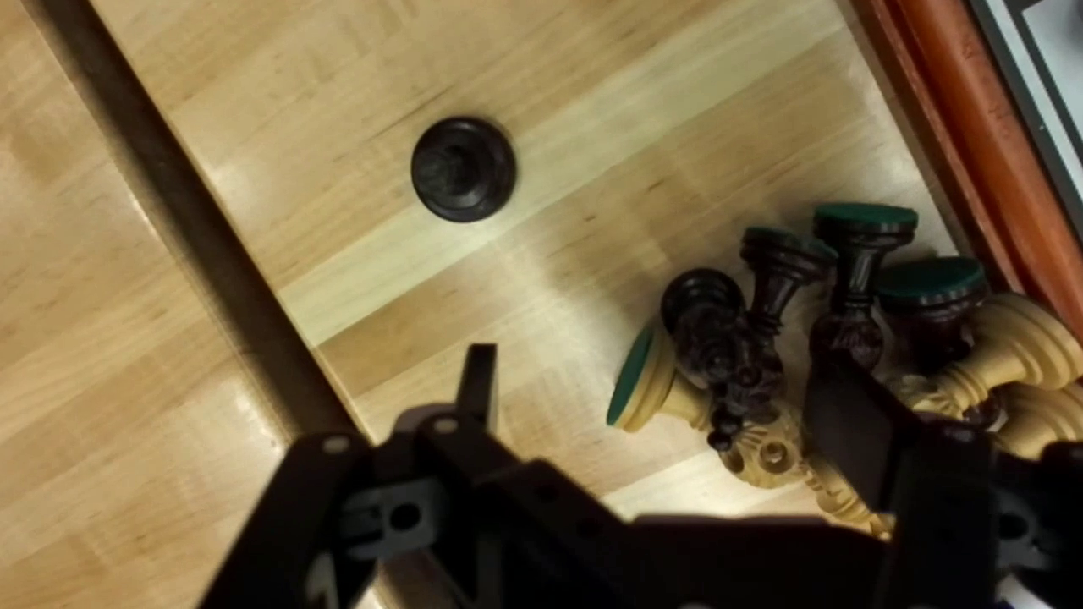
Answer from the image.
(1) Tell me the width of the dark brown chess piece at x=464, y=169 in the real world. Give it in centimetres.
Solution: Approx. 3.5 centimeters.
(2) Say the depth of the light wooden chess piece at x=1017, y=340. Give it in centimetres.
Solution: Approx. 16.9 centimeters.
